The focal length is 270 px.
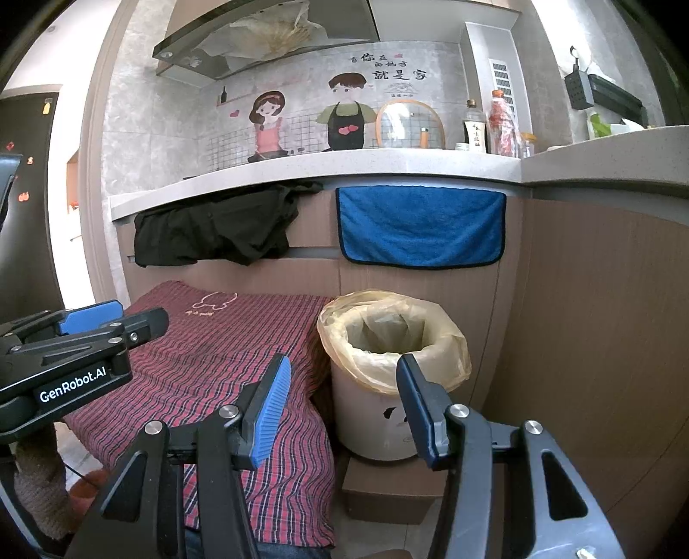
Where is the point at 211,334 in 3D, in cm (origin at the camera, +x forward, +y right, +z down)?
(47.3, -26.0, 8.4)

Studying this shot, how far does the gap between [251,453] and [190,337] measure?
0.484 meters

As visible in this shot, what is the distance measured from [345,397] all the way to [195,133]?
4.915 feet

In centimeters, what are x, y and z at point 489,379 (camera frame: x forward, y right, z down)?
(61.1, 39.7, 23.7)

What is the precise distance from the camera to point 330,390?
20.44 inches

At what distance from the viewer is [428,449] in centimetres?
6.6

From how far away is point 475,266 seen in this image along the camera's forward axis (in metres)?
0.518

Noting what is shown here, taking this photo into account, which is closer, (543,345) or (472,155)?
(543,345)

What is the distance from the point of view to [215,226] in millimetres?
594

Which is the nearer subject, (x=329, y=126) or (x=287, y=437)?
(x=287, y=437)

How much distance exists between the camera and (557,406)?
28.1 centimetres

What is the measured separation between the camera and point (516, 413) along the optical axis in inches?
16.96

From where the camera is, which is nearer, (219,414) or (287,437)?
(219,414)

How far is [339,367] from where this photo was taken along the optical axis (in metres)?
0.415

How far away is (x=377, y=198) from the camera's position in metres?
0.519

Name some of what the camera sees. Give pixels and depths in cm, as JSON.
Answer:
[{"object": "yellow bag", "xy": [448, 344], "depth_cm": 40.9}, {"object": "white bin", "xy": [379, 422], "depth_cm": 41.6}, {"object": "plaid cloth", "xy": [224, 357], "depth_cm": 40.2}]

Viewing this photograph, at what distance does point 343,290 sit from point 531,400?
0.479 meters

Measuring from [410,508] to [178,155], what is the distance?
5.436ft
